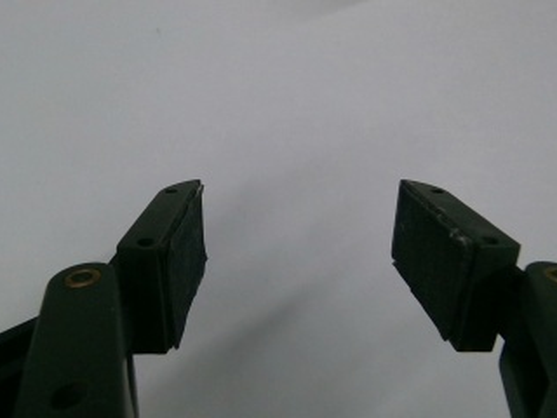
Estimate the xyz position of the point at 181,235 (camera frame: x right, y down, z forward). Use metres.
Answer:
(-0.022, 0.006, 0.085)

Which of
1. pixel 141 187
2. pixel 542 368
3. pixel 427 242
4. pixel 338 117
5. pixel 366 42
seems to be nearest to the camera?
pixel 542 368

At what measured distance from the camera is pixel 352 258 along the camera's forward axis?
156 mm

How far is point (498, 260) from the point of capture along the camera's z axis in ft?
0.248

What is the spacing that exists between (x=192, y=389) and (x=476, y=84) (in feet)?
0.676

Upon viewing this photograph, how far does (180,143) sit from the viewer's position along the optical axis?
0.569 ft

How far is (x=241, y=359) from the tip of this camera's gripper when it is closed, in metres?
0.061

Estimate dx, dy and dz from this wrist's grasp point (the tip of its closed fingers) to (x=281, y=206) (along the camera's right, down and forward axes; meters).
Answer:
(-0.008, -0.003, 0.052)

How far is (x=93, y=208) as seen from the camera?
155 mm

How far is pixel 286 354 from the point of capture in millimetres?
138

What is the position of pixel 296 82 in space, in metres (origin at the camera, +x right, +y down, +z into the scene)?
(0.009, -0.066, 0.196)

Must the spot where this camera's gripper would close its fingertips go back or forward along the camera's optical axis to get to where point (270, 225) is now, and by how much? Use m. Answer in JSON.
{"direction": "forward", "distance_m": 0.048}

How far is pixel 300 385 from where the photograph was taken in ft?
0.438

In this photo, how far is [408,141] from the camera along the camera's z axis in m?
0.186

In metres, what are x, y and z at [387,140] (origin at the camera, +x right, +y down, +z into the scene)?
(0.053, -0.034, 0.185)

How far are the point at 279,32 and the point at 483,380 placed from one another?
19.4 cm

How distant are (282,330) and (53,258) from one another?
93mm

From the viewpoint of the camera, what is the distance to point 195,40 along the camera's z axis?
203 mm

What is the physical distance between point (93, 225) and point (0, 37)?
0.405 ft

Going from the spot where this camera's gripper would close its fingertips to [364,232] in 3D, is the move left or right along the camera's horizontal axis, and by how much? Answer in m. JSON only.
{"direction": "right", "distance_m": 0.028}

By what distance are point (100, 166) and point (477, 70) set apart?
0.675 feet

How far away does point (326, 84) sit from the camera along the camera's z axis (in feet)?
0.649

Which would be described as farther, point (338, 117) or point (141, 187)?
point (338, 117)

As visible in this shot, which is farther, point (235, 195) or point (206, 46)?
point (206, 46)

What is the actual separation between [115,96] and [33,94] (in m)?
0.038

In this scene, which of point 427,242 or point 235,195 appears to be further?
point 235,195

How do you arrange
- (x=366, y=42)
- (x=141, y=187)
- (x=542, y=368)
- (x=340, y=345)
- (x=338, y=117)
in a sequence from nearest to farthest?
(x=542, y=368)
(x=340, y=345)
(x=141, y=187)
(x=338, y=117)
(x=366, y=42)
